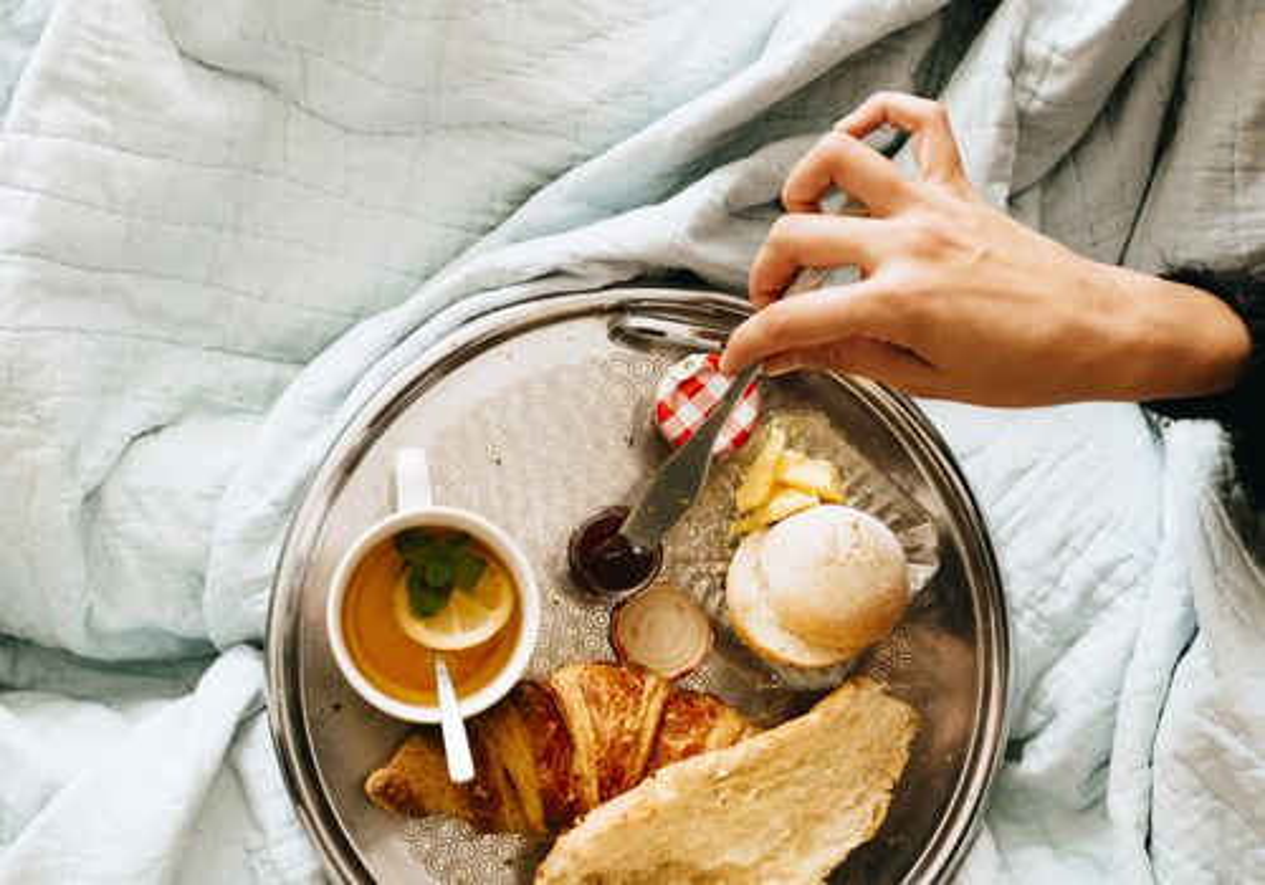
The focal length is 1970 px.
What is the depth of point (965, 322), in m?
0.754
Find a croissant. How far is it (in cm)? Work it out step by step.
Pixel: (557, 749)
Endpoints: (375, 800), (724, 704)
Apparent size = sqrt((724 - 375)**2 + (800 - 704)**2) = 362 px
True size ~ 14.8 cm
Depth = focal length * true size / apparent size = 1970 * 14.8 / 362 = 80.5 cm
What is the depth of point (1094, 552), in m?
0.888
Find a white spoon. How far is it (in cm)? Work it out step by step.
Pixel: (454, 726)
Endpoints: (436, 653), (464, 782)
Apparent size = sqrt((464 - 436)**2 + (782 - 653)**2) = 132 px
True size ~ 5.2 cm
Depth = focal length * true size / apparent size = 1970 * 5.2 / 132 = 77.6 cm
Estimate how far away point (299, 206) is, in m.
0.908
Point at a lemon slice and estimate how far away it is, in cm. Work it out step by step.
Pixel: (459, 613)
Endpoints: (401, 628), (512, 598)
Apparent size = sqrt((512 - 401)**2 + (628 - 598)**2) = 115 px
True size ~ 4.7 cm
Depth = focal length * true size / apparent size = 1970 * 4.7 / 115 = 80.5 cm
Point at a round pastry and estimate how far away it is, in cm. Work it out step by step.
Pixel: (818, 587)
Endpoints: (729, 615), (904, 557)
Apparent size = sqrt((904 - 729)**2 + (615 - 557)**2) = 184 px
True size ~ 7.7 cm
Depth = focal length * true size / apparent size = 1970 * 7.7 / 184 = 82.4 cm
